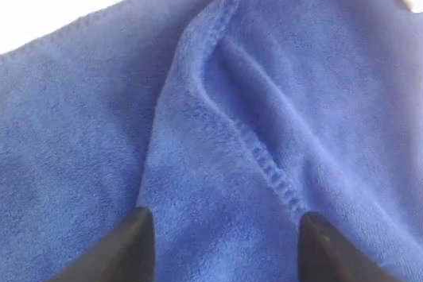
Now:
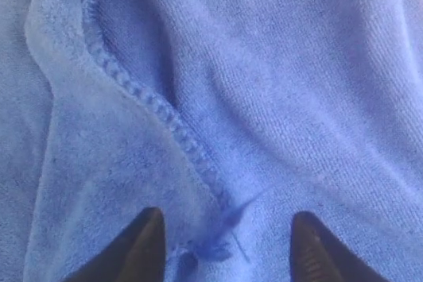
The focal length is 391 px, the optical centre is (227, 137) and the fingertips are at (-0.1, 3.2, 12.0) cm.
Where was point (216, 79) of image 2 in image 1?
[313, 170]
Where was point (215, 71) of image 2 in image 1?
[314, 165]
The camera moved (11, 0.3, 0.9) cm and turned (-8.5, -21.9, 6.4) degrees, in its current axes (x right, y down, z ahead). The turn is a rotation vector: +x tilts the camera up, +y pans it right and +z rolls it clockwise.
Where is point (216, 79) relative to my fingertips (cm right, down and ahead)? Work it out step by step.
Same point in image 1: (313, 170)
Lens distortion: small
With the camera's turn undone = (313, 170) rotated by (8.5, 21.9, -6.4) degrees = (494, 91)
Parallax in x = 494 - 216 = 278 px
Pixels from centre = 494 - 227 = 267 px
Depth = (focal length · move right - pixels from centre · move ahead) / parallax = (391 · 11 - 267 · 0.9) / 278 = (4301 - 240.3) / 278 = 4060.7 / 278 = 14.6 cm
Right of the camera = (x - centre x) · depth / focal length = (216 - 227) · 14.6 / 391 = -0.4 cm
Down from the camera = (y - centre y) · depth / focal length = (79 - 137) · 14.6 / 391 = -2.2 cm
From the fingertips = (right, down, depth) - fingertips = (-0.4, -2.2, 14.6) - (-0.1, 3.2, 12.0) = (-0.3, -5.4, 2.6) cm
Would the fingertips close on that exact spot? no
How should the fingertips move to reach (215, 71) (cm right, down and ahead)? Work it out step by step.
Same point in image 1: (314, 165)
Lens distortion: small
With the camera's turn undone = (314, 165) rotated by (8.5, 21.9, -6.4) degrees = (495, 85)
Parallax in x = 495 - 215 = 280 px
Pixels from centre = 495 - 227 = 268 px
Depth = (focal length · move right - pixels from centre · move ahead) / parallax = (391 · 11 - 268 · 0.9) / 280 = (4301 - 241.2) / 280 = 4059.8 / 280 = 14.5 cm
Right of the camera = (x - centre x) · depth / focal length = (215 - 227) · 14.5 / 391 = -0.4 cm
Down from the camera = (y - centre y) · depth / focal length = (71 - 137) · 14.5 / 391 = -2.4 cm
From the fingertips = (right, down, depth) - fingertips = (-0.4, -2.4, 14.5) - (-0.1, 3.2, 12.0) = (-0.3, -5.6, 2.5) cm
Would the fingertips close on that exact spot? no
